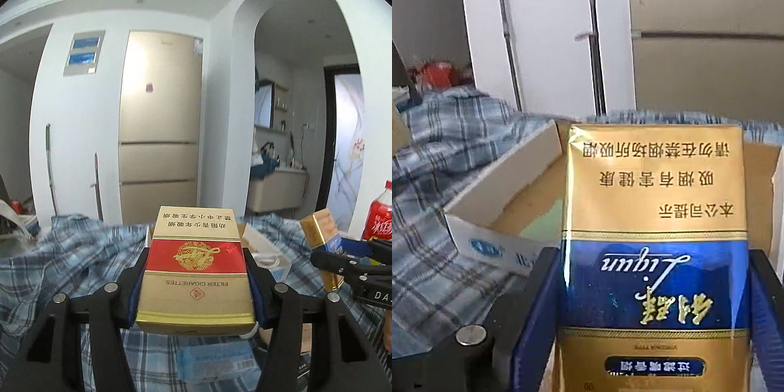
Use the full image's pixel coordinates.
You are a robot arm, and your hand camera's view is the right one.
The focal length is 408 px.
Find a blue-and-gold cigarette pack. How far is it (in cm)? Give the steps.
Position in the image: (653, 274)
Endpoints: (563, 274), (748, 276)
Size in the image = √((748 − 563)² + (276 − 274)²) = 185 px
Real size ≈ 5.0 cm
Distance = focal length × real size ÷ size in the image = 408 × 5.0 ÷ 185 = 11.0 cm
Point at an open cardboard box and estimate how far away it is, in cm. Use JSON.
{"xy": [516, 188], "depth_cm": 37.0}
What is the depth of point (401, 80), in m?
1.046
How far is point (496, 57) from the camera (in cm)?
183.0
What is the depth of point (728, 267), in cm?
10.5
